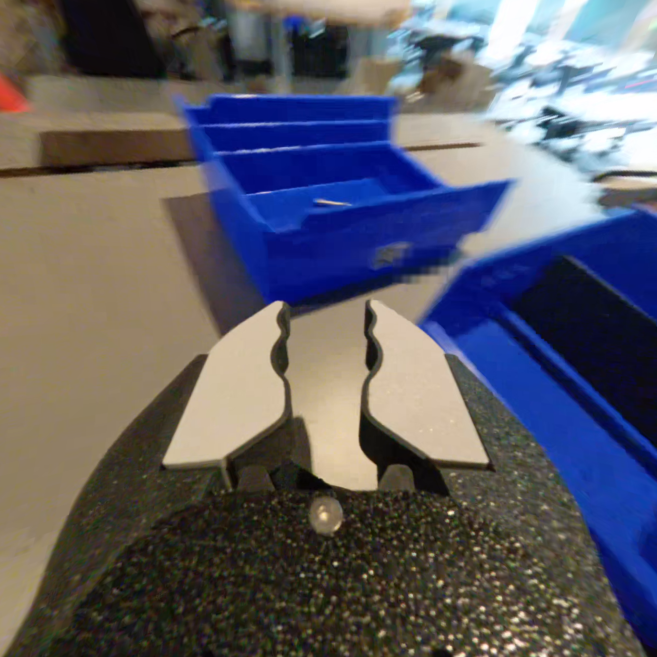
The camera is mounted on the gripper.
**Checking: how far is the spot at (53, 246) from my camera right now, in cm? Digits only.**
26.3

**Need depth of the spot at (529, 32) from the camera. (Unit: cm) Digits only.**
465.0

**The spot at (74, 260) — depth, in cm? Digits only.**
25.7

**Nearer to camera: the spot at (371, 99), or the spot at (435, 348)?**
spot at (435, 348)

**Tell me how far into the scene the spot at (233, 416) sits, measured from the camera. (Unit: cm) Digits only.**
7.3

